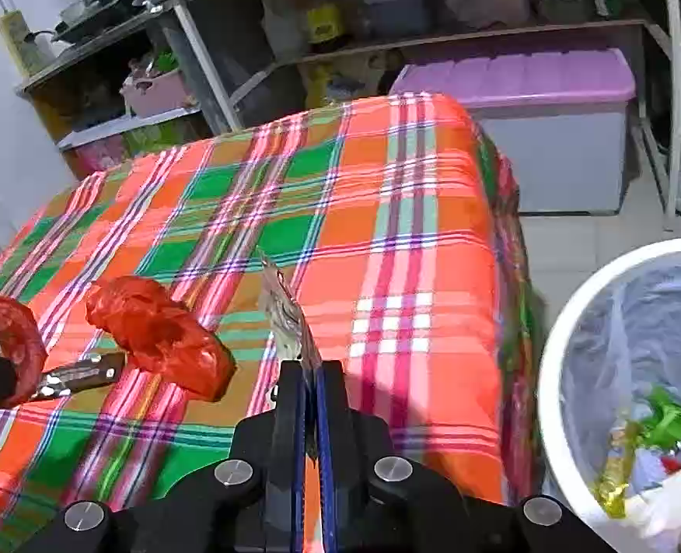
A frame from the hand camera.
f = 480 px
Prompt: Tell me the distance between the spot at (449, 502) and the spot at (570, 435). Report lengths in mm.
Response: ~213 mm

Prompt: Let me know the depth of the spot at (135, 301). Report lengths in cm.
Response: 27.2 cm.

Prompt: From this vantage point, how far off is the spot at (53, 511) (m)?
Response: Maybe 0.221 m.

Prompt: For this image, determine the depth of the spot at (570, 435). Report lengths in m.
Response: About 0.242 m.

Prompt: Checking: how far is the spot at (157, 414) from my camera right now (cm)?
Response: It's about 26.2 cm away.

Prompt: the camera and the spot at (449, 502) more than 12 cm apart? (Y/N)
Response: N

